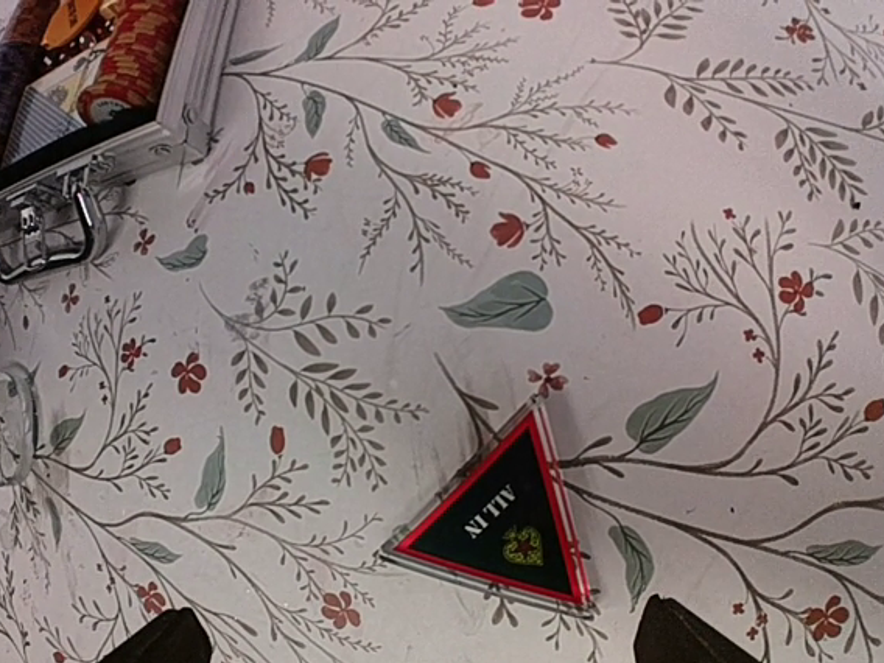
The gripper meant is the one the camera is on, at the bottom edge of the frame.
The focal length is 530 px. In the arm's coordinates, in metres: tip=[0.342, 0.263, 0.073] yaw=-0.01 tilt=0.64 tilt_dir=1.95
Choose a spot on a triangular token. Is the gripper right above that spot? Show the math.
Triangular token: at (497, 528)
Where the gripper would land: (475, 570)
Gap right in the picture ≈ 0.007 m
Gap up in the picture ≈ 0.013 m
Picture right, in the arm's axes = (cos(yaw), sin(yaw)) = (cos(-0.01), sin(-0.01)) = (1.000, -0.010)
Picture up, in the arm's axes = (-sin(yaw), cos(yaw)) = (0.010, 1.000)
Move = gap right × picture right + gap up × picture up = 0.007 × (1.000, -0.010) + 0.013 × (0.010, 1.000) = (0.007, 0.013) m
Goal = tip + move = (0.342, 0.263) + (0.007, 0.013) = (0.349, 0.276) m
Length of the move = √(0.007² + 0.013²) = 0.015 m
Lined up (within 0.02 m)? 0.015 < 0.02, so yes
